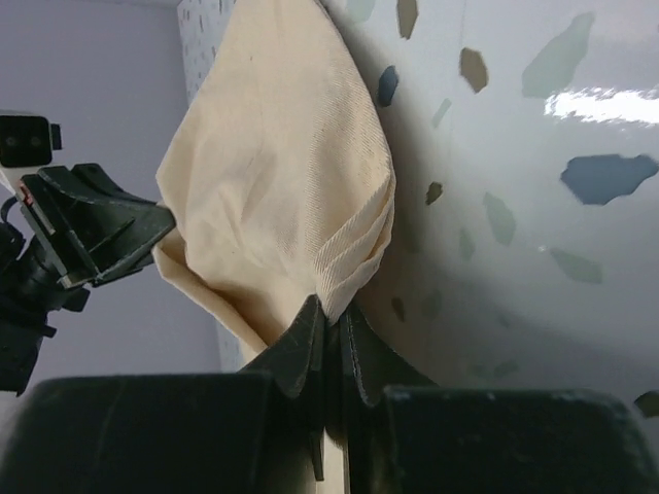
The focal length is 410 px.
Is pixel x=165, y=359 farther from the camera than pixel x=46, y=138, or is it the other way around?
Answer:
Pixel x=165, y=359.
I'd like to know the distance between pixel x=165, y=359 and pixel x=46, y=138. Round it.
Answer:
54 cm.
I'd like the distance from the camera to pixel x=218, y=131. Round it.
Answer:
25 cm.
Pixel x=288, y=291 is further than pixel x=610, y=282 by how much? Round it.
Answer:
11 cm.
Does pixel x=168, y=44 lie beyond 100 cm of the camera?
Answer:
No.
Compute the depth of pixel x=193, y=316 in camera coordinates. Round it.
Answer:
78 cm.
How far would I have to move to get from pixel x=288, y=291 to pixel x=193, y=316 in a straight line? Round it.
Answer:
64 cm.
